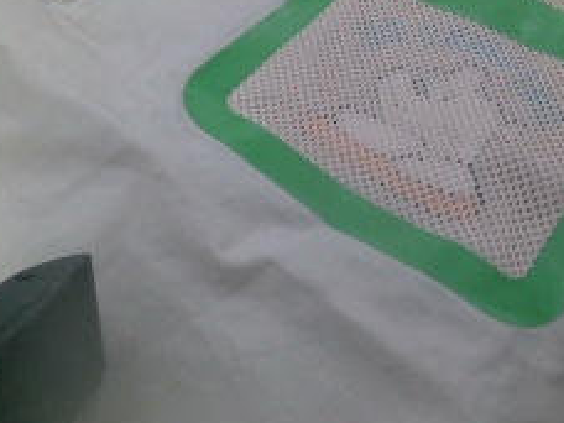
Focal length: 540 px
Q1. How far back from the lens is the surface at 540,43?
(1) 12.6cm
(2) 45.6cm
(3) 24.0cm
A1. 1

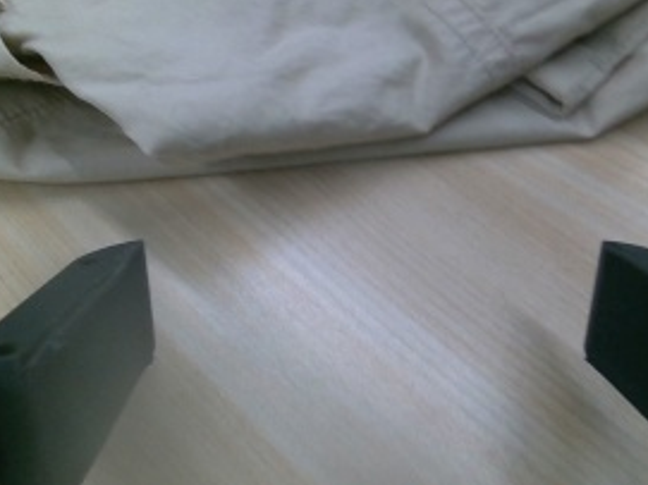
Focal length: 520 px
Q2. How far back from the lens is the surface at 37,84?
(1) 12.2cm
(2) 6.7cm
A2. 1

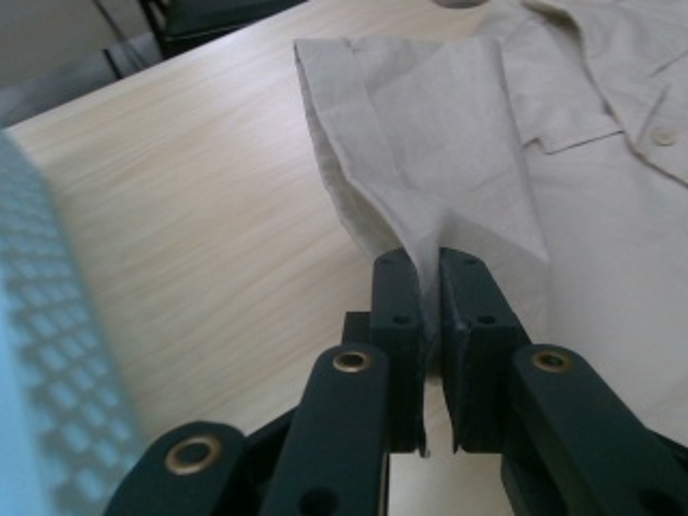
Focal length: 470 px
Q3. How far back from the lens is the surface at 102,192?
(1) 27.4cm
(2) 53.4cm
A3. 1

